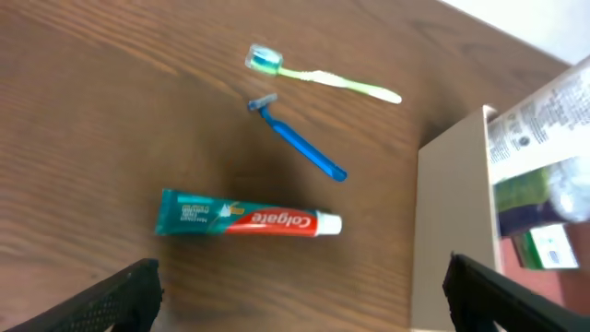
**Question:** How far should I advance the hand so its fingertips are level with the blue razor (mm)? Roughly is fine.
**Answer:** Approx. 205 mm.

**Question:** Find the depth of the toothpaste tube near x=194, y=215. Report lengths in mm. Roughly is fine.
**Answer:** Approx. 227 mm.

**Question:** Is the blue razor left or right of the gripper, and by how much (mm)? Roughly is fine.
**Answer:** 38 mm to the left.

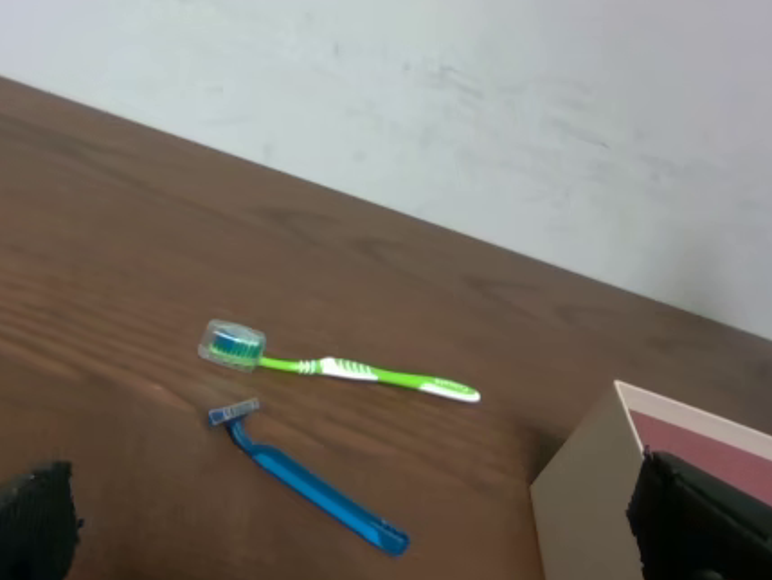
**Question:** How far should I advance the hand so its fingertips are level with the green toothbrush (mm)? Roughly is fine.
**Answer:** Approx. 219 mm.

**Question:** Find the depth of the blue razor. Report lengths in mm. Roughly is fine.
**Answer:** Approx. 281 mm.

**Question:** Is the green toothbrush left or right of the gripper, and by how much (mm)? Roughly is fine.
**Answer:** 64 mm to the left.

